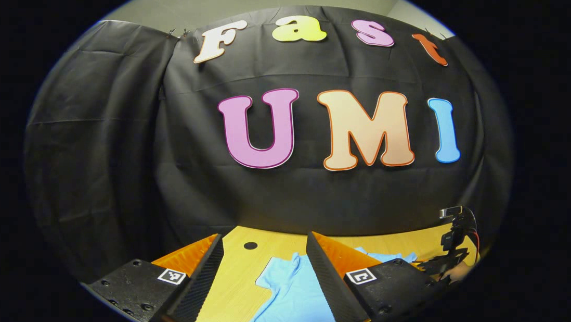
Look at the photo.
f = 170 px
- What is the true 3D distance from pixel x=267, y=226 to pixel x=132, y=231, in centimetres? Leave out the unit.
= 68.7
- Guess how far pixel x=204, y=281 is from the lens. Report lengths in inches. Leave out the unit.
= 2.8
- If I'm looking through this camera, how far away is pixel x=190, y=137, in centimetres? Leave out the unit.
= 61.1
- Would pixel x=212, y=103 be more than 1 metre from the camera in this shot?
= No
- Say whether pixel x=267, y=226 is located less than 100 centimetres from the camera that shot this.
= Yes
